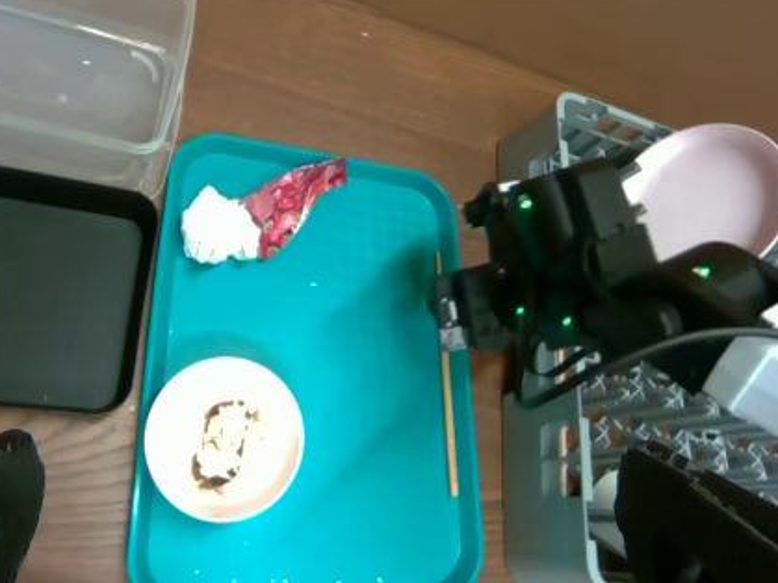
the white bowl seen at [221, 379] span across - 122 mm.
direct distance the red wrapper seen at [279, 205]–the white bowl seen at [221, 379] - 165 mm.
